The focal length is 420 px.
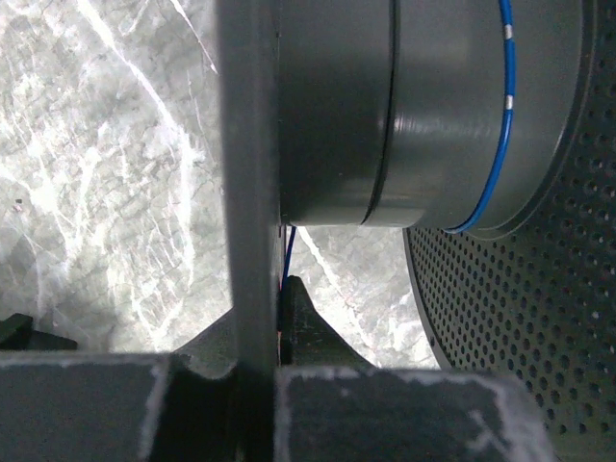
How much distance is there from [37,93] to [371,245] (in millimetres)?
196

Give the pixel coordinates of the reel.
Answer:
(429, 115)

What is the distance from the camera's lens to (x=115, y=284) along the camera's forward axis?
0.238 meters

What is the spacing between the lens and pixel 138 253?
0.769 feet

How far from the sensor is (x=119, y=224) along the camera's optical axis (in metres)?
0.230

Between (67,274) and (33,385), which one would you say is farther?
(67,274)

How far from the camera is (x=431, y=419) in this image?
0.102 ft

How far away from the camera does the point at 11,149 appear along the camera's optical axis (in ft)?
0.714

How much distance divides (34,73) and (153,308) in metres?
0.140

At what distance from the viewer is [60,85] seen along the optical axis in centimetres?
21.1

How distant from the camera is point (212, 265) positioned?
238 millimetres

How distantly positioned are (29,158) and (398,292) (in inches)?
8.63

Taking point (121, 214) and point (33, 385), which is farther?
point (121, 214)

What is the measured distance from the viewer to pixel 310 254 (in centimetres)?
23.9

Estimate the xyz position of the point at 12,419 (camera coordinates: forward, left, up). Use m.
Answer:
(0.031, 0.022, -0.014)

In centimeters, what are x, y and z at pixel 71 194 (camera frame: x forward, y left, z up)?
(22.5, 13.0, 2.0)

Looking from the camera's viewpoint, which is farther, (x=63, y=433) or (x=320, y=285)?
(x=320, y=285)

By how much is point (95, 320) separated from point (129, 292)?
28mm
